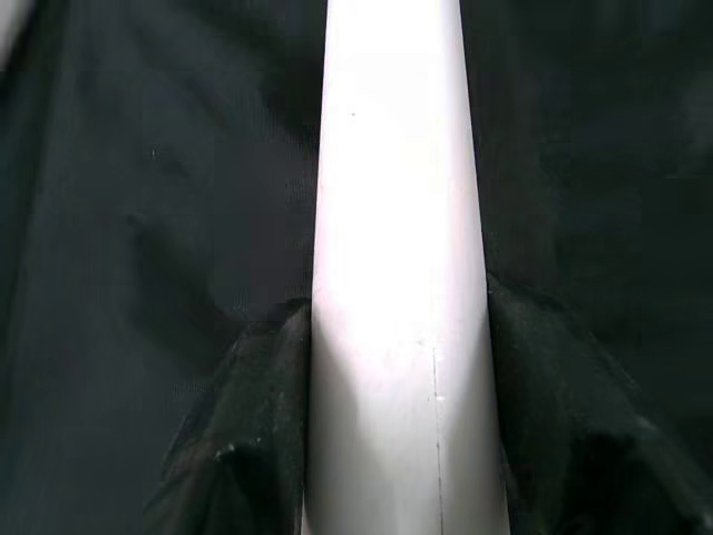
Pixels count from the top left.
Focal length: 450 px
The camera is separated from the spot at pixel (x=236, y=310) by 12.6 cm.
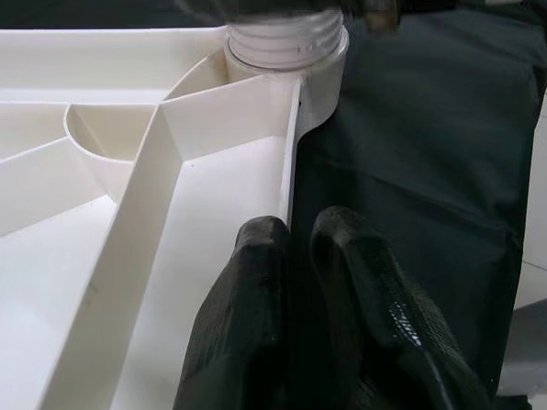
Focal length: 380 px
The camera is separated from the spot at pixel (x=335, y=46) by 19.1 cm.
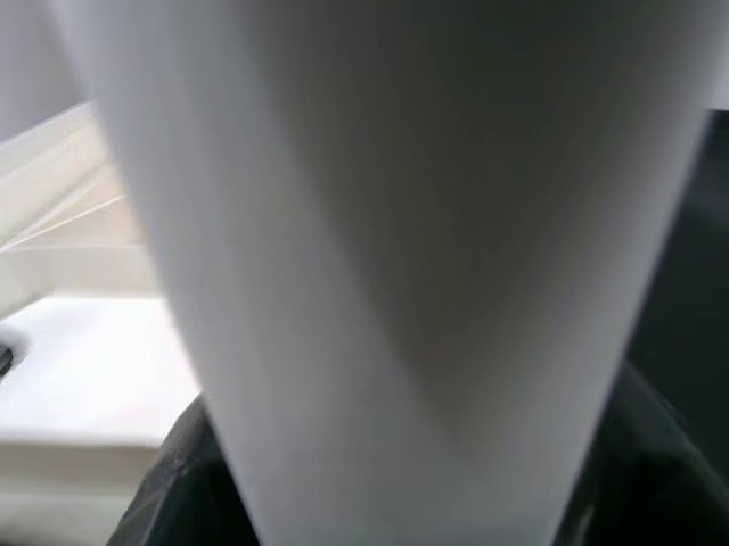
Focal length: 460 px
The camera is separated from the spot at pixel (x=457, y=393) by 5.4 cm.
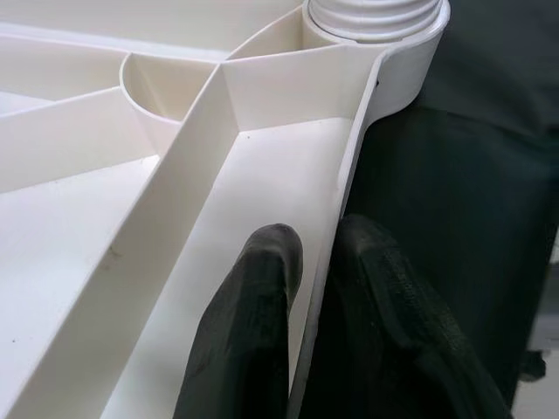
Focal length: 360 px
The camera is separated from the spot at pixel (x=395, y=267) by 6.9 cm.
